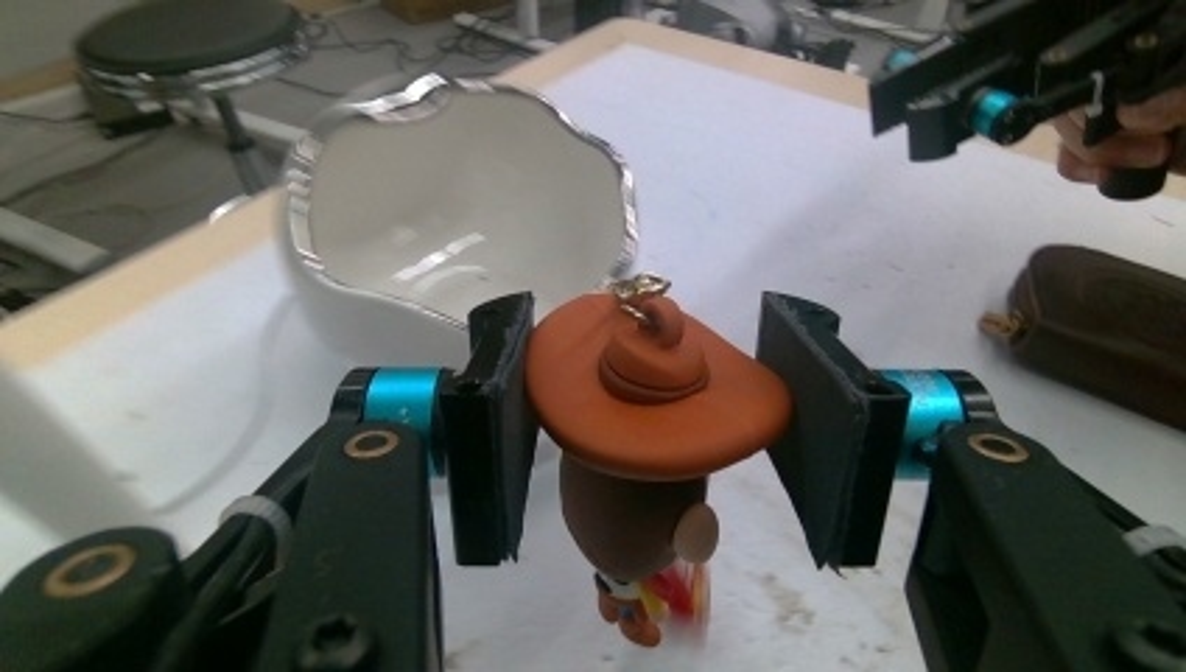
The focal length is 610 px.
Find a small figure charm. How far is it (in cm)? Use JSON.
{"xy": [661, 407], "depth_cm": 9.4}
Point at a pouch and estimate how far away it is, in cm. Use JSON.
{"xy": [1092, 326], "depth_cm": 27.4}
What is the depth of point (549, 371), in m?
0.100
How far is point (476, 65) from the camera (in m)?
2.070
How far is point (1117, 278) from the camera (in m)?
0.300
